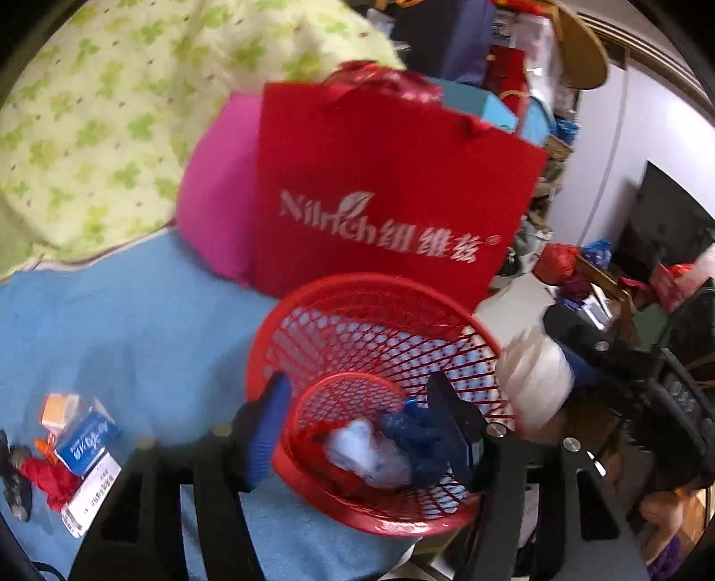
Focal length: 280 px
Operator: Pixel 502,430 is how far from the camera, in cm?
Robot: 7.3 cm.
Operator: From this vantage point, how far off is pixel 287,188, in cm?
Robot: 29.4 cm.
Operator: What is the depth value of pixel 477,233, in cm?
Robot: 29.1 cm.
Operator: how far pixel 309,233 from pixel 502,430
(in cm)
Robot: 30.0 cm.
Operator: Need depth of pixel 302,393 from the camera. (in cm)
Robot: 30.5 cm.
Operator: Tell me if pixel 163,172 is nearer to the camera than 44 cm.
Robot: Nope.
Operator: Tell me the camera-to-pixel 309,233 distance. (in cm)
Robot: 32.3 cm.
